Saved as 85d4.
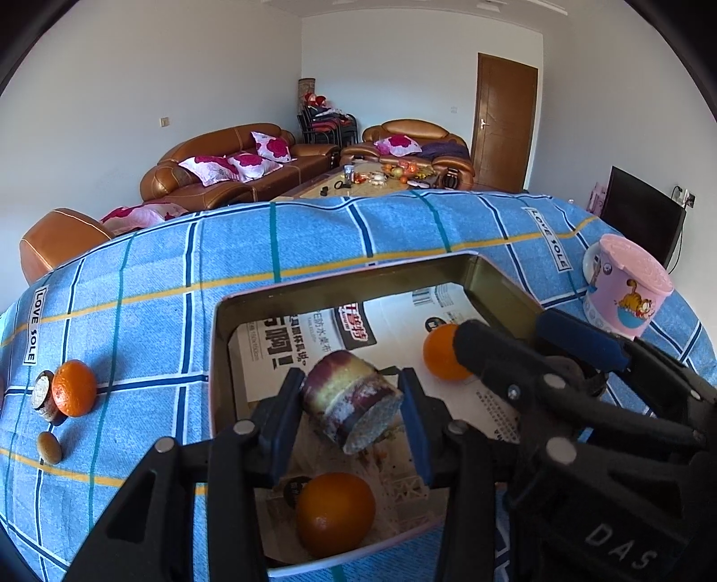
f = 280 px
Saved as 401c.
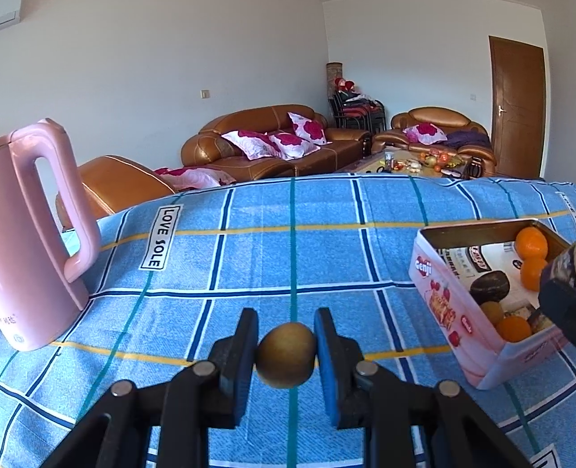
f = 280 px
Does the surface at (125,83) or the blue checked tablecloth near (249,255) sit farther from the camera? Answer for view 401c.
surface at (125,83)
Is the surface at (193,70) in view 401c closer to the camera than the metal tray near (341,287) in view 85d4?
no
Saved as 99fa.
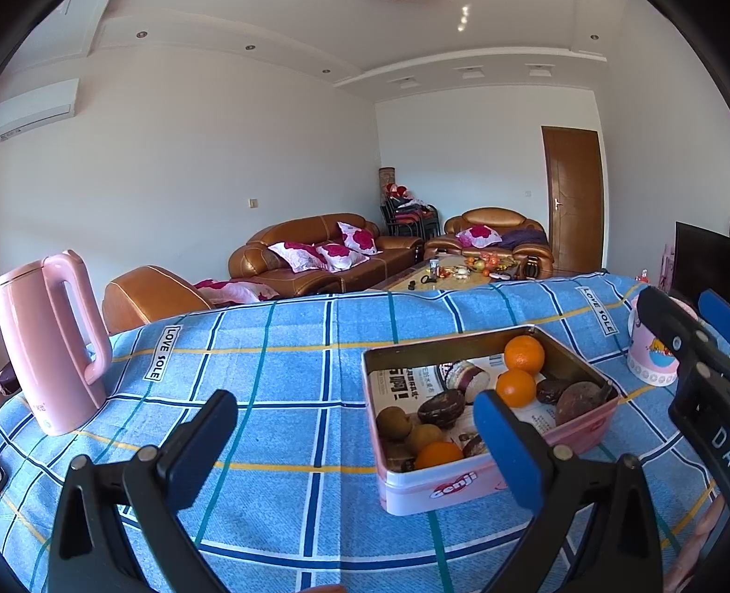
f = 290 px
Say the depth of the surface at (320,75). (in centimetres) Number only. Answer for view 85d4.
302.4
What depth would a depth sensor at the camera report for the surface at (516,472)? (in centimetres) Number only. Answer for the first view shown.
5.3
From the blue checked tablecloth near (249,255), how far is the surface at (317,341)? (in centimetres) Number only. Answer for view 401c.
19.1
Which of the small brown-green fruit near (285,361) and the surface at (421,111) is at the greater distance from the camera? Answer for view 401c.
surface at (421,111)
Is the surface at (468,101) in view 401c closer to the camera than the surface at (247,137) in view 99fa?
no
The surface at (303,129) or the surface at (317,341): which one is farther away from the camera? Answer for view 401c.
surface at (303,129)
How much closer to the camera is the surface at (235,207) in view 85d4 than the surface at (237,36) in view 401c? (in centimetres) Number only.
218.1
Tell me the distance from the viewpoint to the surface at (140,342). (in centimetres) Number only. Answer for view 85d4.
17.4
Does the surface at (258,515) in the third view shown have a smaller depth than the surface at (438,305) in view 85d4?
yes
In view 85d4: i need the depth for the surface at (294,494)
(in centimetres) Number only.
11.2
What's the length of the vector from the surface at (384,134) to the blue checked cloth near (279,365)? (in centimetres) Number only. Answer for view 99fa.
474.4
